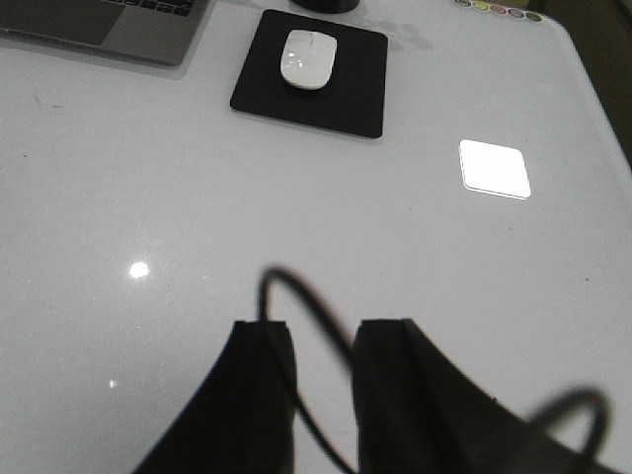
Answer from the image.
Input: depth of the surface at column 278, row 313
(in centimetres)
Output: 37.1
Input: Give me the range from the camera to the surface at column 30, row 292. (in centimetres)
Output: 35.1
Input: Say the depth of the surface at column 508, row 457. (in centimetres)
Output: 6.7
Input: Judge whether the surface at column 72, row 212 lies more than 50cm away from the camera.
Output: no
